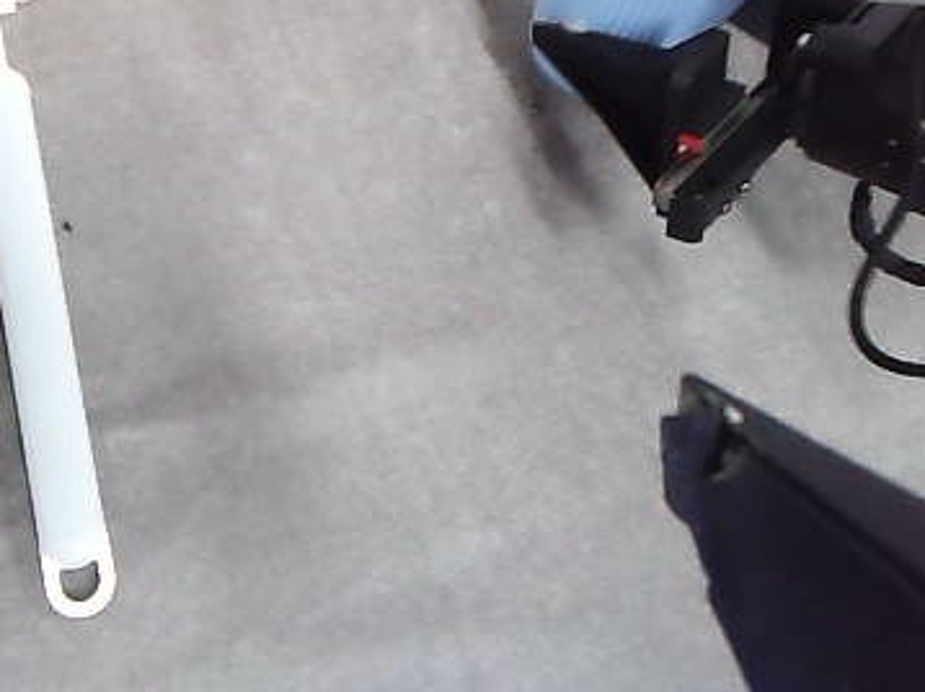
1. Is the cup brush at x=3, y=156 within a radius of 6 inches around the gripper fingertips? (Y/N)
N
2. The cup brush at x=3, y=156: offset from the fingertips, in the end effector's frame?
4.0 inches to the left, 1.8 inches down and 9.2 inches forward
